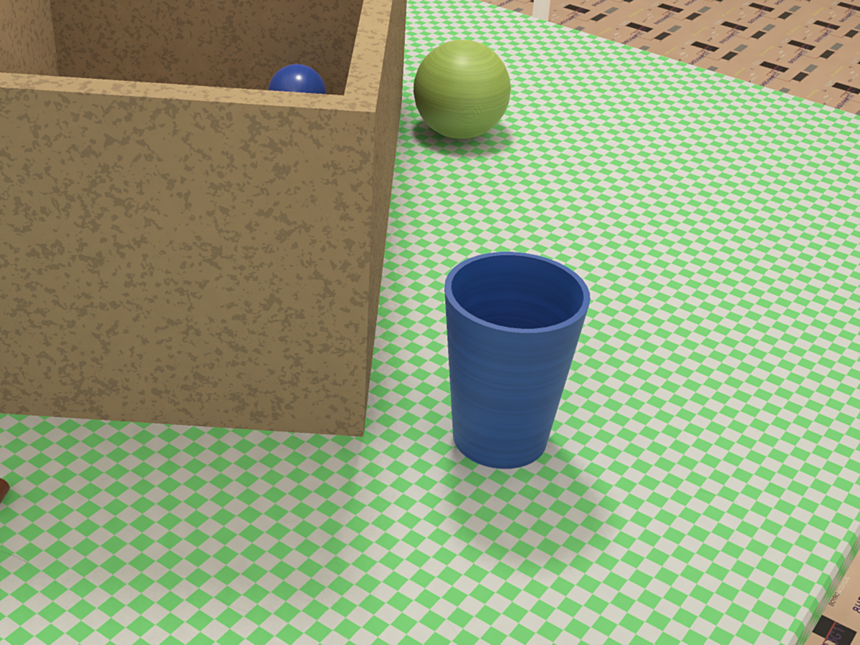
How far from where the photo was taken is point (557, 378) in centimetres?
54.9

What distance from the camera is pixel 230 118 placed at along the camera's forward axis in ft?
1.629

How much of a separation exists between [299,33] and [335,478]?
0.405 metres

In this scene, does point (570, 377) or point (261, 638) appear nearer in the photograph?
point (261, 638)

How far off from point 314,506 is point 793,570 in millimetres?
211

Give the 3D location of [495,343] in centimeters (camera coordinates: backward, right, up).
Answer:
(-52.7, 2.8, -0.9)

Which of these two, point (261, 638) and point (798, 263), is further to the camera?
point (798, 263)

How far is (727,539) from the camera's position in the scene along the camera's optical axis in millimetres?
548

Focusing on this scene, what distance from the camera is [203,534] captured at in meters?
0.531

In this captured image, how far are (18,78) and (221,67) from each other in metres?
0.387

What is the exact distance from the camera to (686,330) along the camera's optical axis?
0.680m

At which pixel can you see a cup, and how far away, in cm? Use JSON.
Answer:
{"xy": [509, 362], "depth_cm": 53.2}

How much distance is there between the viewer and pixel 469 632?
1.627 feet

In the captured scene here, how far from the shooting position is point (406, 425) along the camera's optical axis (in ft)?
1.967

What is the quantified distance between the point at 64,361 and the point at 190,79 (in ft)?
1.205

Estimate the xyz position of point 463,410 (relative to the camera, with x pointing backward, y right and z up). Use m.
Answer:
(-0.565, 0.015, -0.040)

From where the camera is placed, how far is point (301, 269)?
21.14 inches
